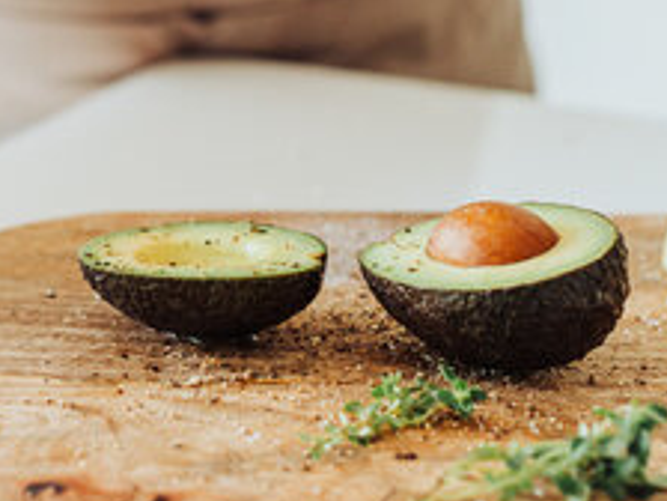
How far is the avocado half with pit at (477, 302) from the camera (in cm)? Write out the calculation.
Endpoints: (370, 292), (629, 251)
Physical size ≈ 13.6 cm
Size in the image = √((629 - 370)² + (292 - 251)²) = 262 px
Focal length ≈ 1800 px
Depth = focal length · physical size / size in the image = 1800 · 13.6 / 262 = 93.4 cm
